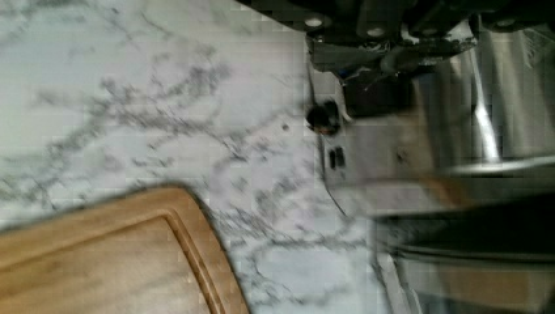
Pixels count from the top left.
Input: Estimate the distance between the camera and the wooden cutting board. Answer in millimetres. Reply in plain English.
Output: Maybe 301 mm.
